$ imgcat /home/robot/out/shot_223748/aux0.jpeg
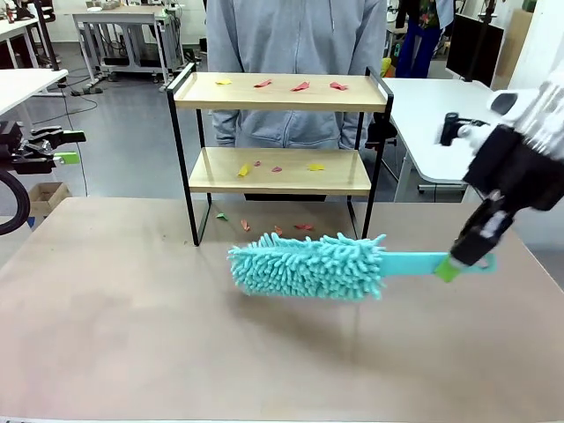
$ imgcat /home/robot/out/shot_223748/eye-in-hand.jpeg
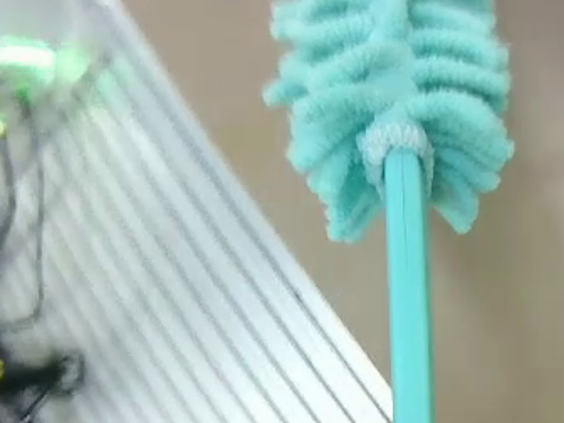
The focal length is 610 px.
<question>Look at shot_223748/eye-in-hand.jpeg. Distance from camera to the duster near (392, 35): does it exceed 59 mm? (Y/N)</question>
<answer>Y.</answer>
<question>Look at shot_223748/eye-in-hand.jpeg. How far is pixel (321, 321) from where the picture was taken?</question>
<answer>Around 557 mm.</answer>
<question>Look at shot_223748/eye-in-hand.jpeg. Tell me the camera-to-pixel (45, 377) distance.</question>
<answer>Around 538 mm.</answer>
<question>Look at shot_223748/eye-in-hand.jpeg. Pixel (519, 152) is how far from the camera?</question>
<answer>Around 356 mm.</answer>
